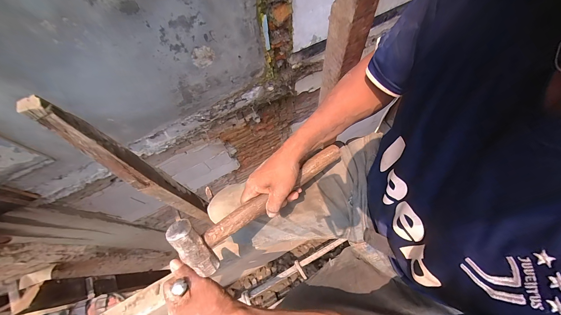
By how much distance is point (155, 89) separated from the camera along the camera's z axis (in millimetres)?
1072

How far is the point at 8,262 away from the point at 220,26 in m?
2.134

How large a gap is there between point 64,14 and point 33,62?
0.201m

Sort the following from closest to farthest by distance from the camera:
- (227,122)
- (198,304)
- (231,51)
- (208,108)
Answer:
(198,304) → (231,51) → (208,108) → (227,122)

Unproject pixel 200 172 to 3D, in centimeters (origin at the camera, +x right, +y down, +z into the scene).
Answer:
(-66.4, 12.8, 196.3)

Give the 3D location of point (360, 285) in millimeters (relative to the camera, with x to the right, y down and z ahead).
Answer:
(144, 230, 424)

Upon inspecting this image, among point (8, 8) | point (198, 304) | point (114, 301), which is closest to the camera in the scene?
point (198, 304)

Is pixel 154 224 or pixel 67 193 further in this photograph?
pixel 154 224

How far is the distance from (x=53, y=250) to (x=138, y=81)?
1.716 metres

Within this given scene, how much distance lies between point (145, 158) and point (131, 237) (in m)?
1.346

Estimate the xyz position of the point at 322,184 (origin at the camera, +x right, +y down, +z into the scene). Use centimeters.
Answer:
(8.5, 5.4, 47.2)

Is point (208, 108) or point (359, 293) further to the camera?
point (208, 108)

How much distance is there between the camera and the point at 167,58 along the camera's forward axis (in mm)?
996

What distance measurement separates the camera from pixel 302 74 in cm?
147.1

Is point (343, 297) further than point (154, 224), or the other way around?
point (154, 224)

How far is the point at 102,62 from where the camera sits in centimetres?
88.7

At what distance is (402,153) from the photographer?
296 millimetres

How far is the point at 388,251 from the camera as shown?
14.30 inches

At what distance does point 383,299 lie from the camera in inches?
15.67

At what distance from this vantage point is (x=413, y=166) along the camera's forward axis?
27.8 centimetres

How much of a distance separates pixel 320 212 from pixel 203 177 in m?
1.751

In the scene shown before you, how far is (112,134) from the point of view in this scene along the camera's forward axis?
116.7 cm

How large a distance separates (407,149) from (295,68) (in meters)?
1.224
